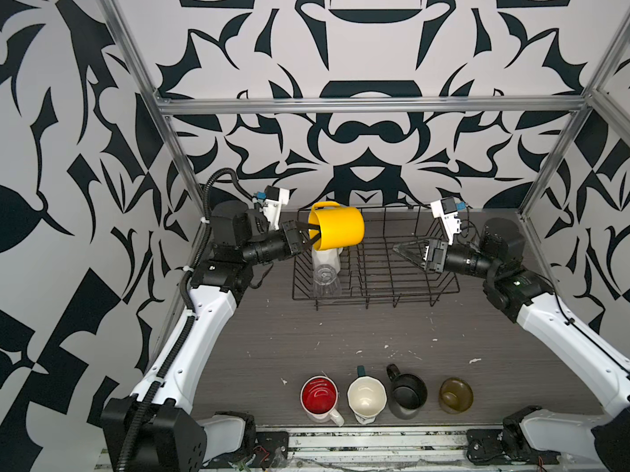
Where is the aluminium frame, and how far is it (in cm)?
(589, 100), 91.8 cm
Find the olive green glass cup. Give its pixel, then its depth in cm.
(456, 394), 82.2 cm
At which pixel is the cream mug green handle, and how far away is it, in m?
(367, 397), 0.810 m
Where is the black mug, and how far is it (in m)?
(409, 391), 0.830 m
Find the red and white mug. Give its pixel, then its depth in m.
(318, 394), 0.815 m
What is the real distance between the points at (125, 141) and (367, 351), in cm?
82.1
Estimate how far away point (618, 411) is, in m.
0.43
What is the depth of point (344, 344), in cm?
91.7
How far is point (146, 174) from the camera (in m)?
0.94
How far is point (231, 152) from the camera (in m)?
1.08
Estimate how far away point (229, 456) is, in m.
0.69
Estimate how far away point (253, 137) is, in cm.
105.0
